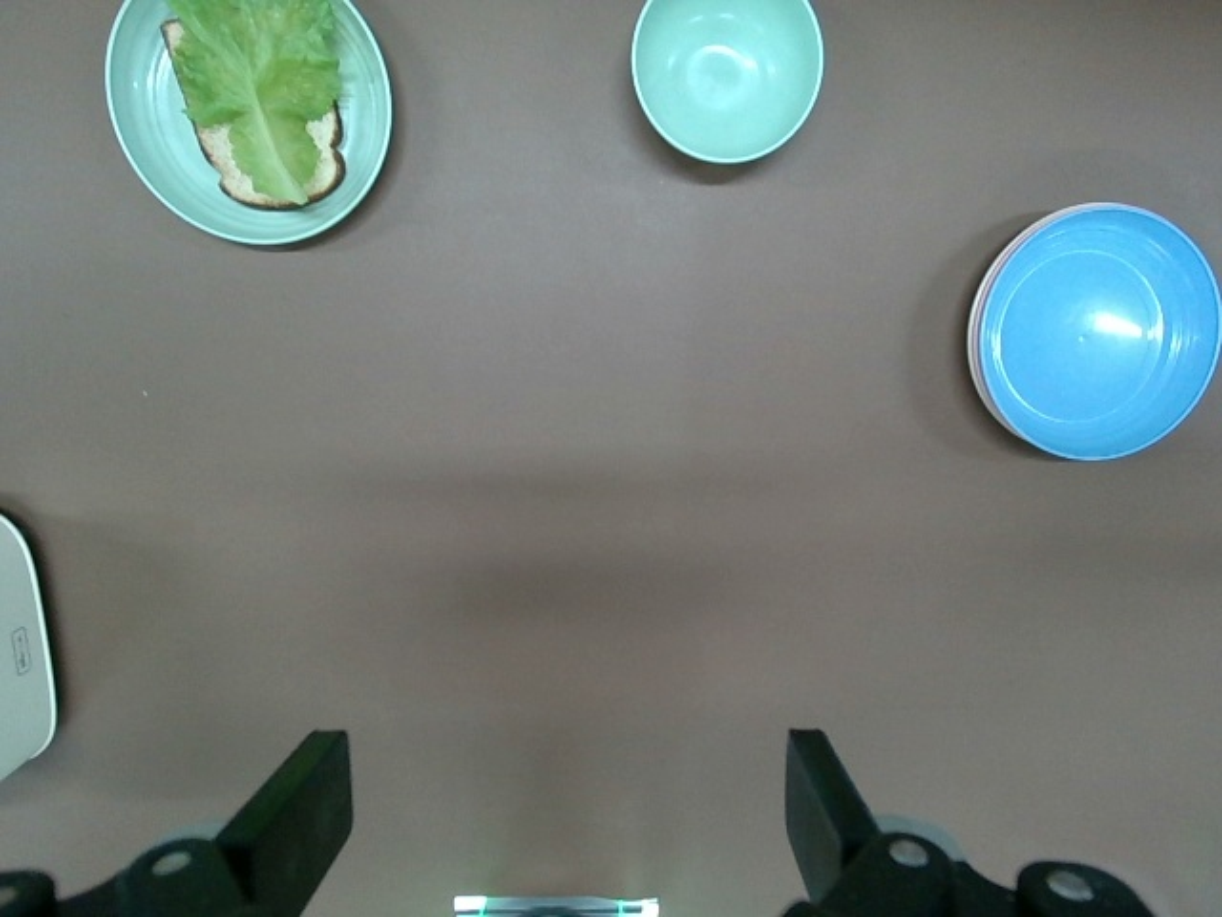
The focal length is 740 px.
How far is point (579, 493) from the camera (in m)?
0.621
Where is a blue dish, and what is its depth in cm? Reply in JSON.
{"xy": [1102, 331], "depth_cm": 60.8}
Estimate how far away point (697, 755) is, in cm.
67.8
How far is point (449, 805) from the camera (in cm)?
67.6
